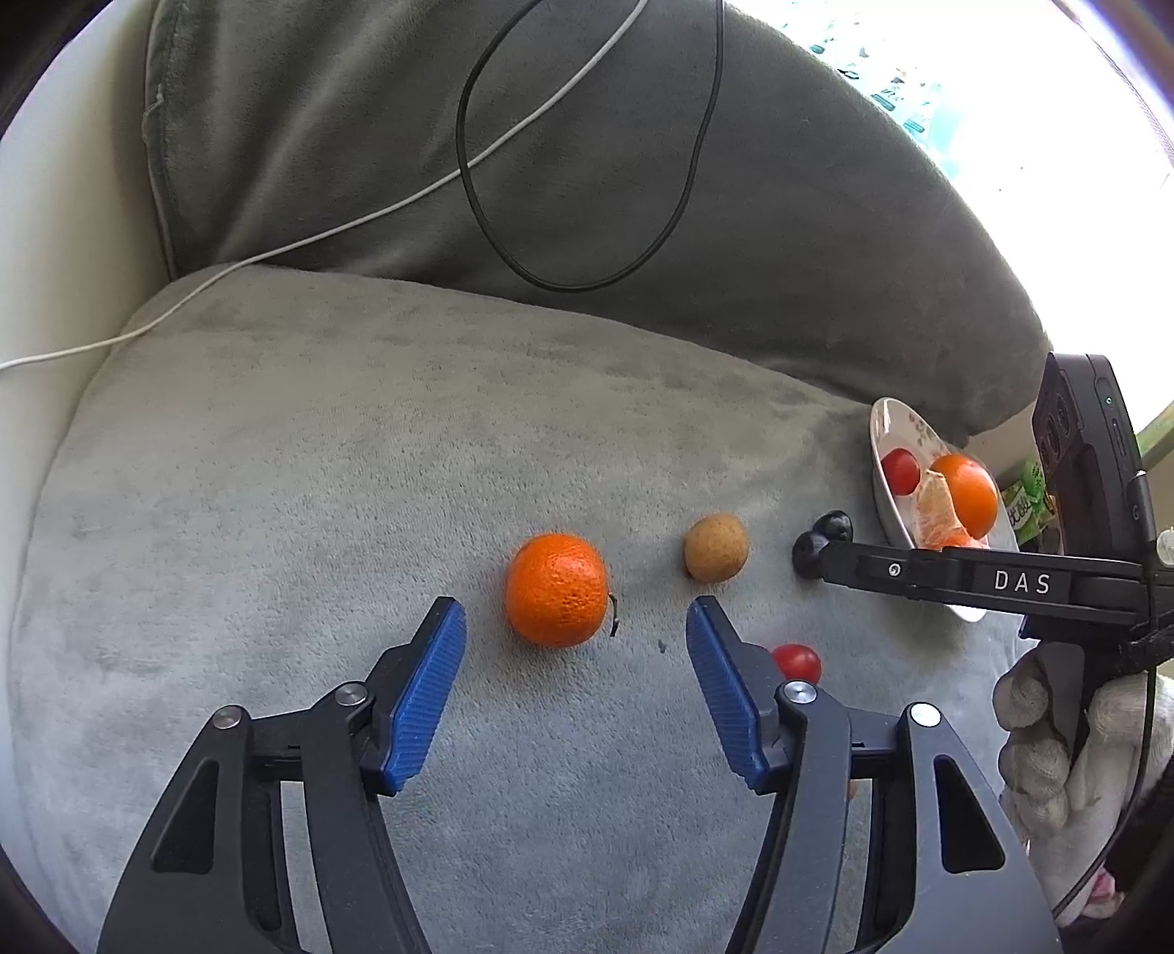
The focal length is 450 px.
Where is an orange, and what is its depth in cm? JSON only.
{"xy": [556, 581], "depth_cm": 12.9}
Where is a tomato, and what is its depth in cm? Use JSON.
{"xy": [902, 472], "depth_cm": 25.4}
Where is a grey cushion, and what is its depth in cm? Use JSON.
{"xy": [315, 455], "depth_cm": 14.7}
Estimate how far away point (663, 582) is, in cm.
17.7
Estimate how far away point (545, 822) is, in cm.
11.6
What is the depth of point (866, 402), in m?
0.344
